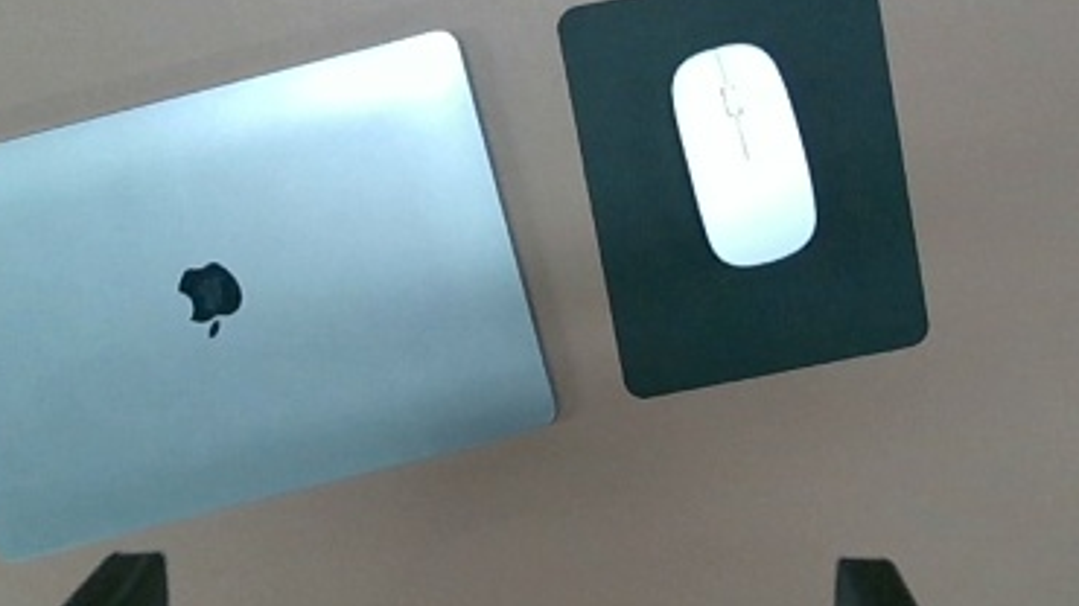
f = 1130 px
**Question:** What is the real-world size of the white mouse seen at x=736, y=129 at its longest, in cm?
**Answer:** 11.5 centimeters or so.

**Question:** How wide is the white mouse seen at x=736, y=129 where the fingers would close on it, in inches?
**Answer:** Around 2.3 inches, I'd say.

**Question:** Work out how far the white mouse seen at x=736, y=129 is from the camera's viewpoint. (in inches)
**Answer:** That's 22.7 inches.

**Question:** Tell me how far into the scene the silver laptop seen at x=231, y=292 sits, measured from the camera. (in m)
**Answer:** 0.569 meters, roughly.

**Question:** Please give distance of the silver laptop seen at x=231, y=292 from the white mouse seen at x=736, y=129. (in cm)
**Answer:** Just about 26.8 centimeters.

